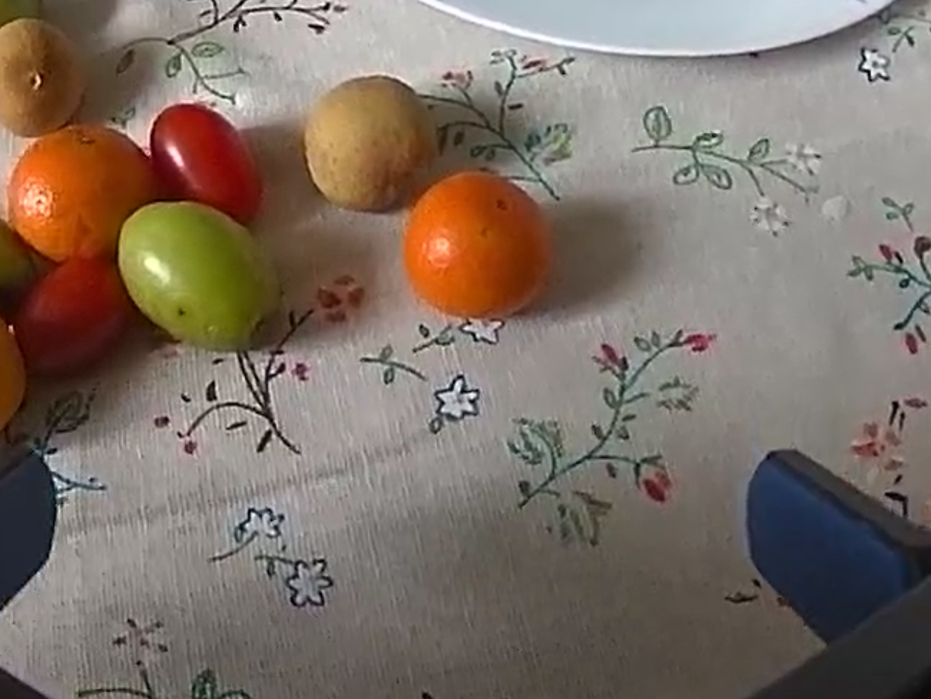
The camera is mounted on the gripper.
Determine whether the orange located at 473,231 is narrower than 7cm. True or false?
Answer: True.
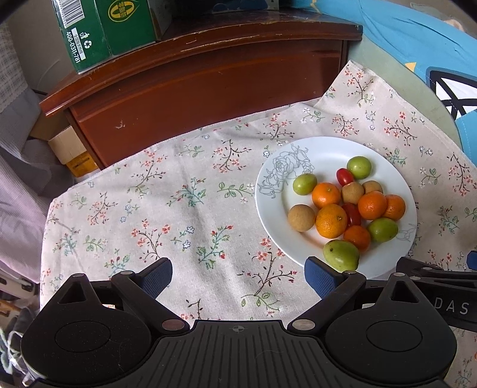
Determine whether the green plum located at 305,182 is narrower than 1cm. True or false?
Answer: False.
